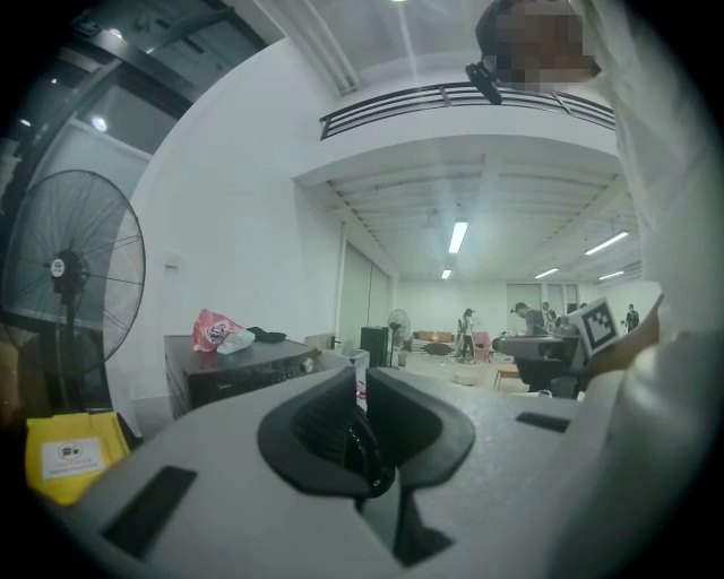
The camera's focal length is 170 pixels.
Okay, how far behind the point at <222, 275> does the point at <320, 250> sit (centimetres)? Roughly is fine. 115cm.
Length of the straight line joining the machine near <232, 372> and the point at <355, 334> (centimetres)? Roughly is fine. 336cm.
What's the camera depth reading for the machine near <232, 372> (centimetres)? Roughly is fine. 42cm.
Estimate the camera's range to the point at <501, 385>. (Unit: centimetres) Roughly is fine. 274cm.
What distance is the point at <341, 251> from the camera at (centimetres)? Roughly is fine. 265cm.
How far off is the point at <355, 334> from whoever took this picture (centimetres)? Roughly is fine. 368cm.
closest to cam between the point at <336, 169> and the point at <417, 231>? The point at <336, 169>.
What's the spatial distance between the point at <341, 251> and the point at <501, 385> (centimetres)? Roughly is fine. 424cm.
